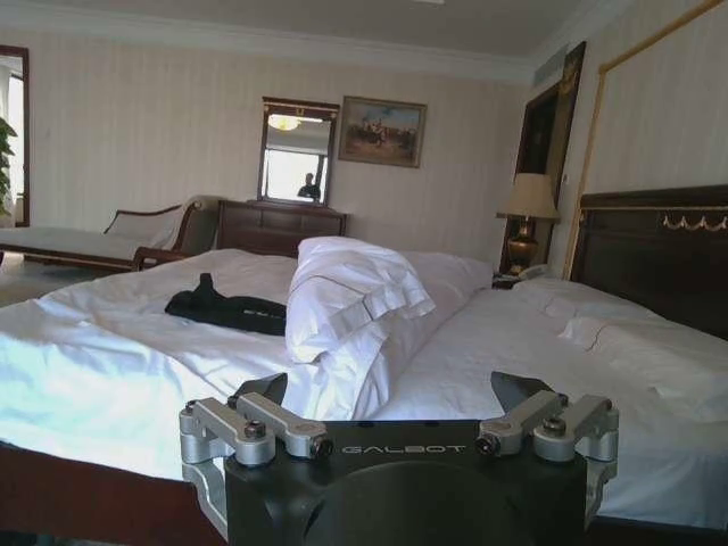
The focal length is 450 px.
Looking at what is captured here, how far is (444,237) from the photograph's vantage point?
14.471 feet

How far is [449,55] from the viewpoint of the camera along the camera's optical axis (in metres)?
4.153

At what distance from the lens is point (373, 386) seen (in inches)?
35.42

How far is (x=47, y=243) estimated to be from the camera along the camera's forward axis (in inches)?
149.43

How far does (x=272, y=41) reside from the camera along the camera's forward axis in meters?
4.173

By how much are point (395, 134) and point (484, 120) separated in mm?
850

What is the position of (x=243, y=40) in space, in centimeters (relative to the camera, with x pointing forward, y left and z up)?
(417.6, 114.1, 223.1)

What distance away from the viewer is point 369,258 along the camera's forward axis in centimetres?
113.5

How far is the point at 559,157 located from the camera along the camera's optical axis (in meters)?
3.216

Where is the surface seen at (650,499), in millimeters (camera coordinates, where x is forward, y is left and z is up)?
(898, -573, -447)

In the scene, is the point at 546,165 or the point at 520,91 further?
the point at 520,91

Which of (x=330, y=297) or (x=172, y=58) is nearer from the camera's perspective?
(x=330, y=297)

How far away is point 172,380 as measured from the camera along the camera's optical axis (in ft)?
2.941

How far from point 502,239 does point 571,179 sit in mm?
1430

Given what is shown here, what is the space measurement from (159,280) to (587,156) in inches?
100.24

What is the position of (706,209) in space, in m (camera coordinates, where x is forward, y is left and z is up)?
(1.658, -1.270, 0.256)

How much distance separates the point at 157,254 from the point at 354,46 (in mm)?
2799

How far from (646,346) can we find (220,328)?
3.873 ft

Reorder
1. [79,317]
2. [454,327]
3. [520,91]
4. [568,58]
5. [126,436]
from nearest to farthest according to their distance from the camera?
[126,436] < [79,317] < [454,327] < [568,58] < [520,91]

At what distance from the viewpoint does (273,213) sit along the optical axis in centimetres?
396.6

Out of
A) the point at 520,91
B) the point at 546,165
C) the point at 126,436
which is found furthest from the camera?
the point at 520,91

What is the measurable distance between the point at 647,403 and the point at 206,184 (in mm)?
4187

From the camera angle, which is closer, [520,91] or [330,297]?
[330,297]
